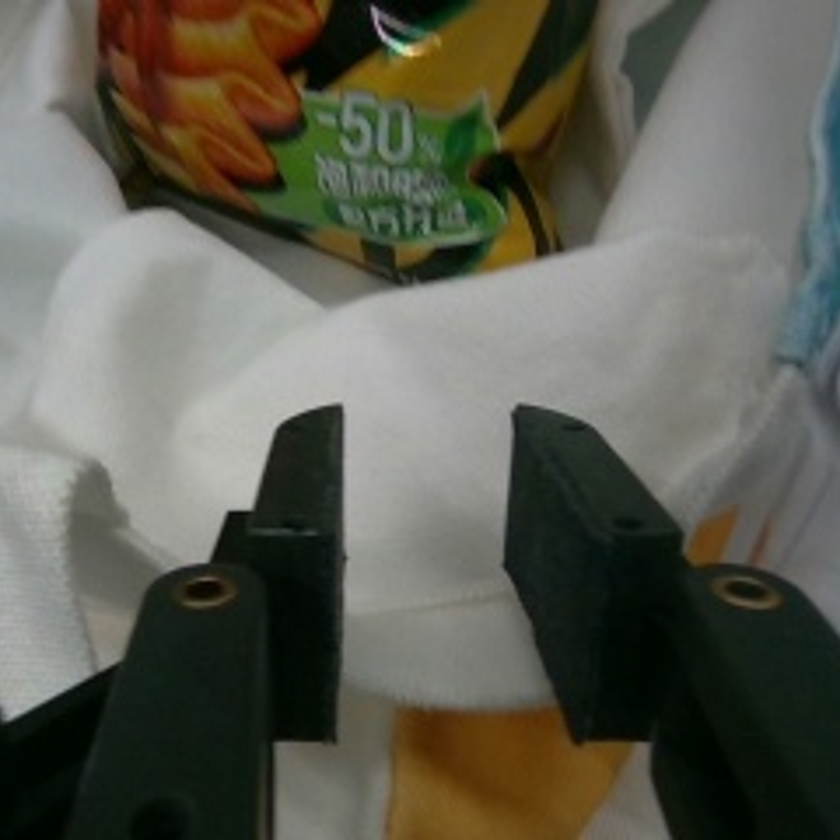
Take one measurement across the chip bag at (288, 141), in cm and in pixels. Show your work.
True size ≈ 11.2 cm
Edges: (117, 141), (554, 141)
Size in the image = 554 - 117 = 437 px
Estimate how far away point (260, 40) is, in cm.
16.0
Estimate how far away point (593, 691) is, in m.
0.077
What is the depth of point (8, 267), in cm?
16.9
